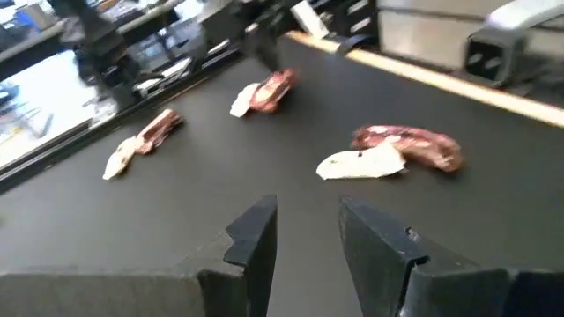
Does the white bar seen at (361, 163) fall at a range of less than 20 cm from the camera?
No
Please tell me the depth of the point at (404, 154) as seen from the camera. Measure in cm. Number only.
25.3
quick check: the point at (246, 296) or the point at (509, 175) closer to cam?
point at (246, 296)
Is the camera more than 30 cm away from the point at (247, 53)?
Yes
How far off is the white bar seen at (361, 163) from the point at (509, 175), in cm? Number only.
11.3
distance camera the point at (369, 162)
Measure in cm. Number only.
25.6
